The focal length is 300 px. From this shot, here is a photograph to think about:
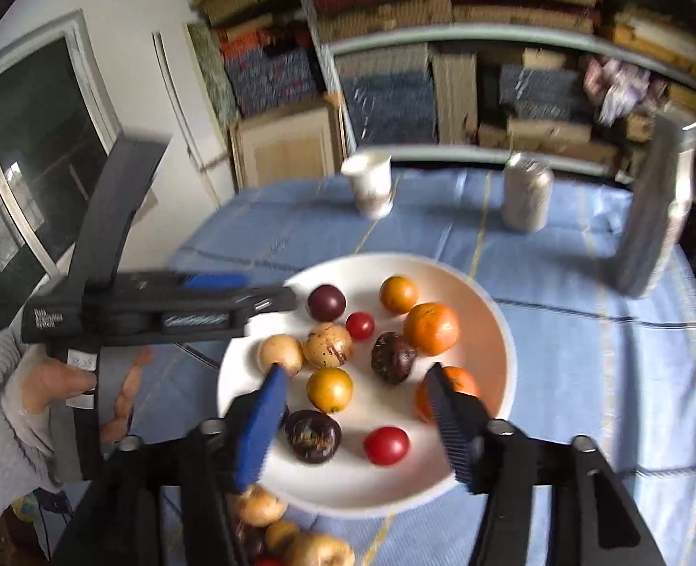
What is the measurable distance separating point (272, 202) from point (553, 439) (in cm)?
59.4

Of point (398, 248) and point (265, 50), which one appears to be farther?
point (265, 50)

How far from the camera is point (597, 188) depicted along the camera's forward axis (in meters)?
0.345

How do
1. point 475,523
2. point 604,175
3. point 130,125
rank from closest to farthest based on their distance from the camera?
1. point 475,523
2. point 604,175
3. point 130,125

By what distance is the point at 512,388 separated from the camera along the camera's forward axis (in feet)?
0.593

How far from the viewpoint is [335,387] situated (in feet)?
0.717

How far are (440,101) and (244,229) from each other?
3.174 ft

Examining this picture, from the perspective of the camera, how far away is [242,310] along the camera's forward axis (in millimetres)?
137

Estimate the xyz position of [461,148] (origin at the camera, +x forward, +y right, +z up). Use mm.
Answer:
(1104, 466, 566)

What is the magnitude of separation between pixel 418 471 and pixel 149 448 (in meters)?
0.176

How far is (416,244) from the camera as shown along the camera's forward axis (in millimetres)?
381

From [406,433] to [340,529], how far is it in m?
0.093

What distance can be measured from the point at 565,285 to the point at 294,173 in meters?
1.272

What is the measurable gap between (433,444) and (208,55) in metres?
1.791

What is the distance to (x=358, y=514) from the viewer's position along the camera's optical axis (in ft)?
0.481

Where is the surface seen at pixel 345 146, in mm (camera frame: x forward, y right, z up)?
(1209, -16, 590)

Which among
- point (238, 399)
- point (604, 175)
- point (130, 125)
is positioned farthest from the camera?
point (130, 125)

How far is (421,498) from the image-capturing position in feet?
0.478

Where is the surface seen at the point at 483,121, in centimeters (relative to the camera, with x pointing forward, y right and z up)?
(103.5, 55.8, 68.1)

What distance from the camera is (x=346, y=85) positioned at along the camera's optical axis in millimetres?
1096

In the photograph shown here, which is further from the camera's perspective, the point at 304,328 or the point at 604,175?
the point at 604,175

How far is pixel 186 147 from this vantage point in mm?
1225
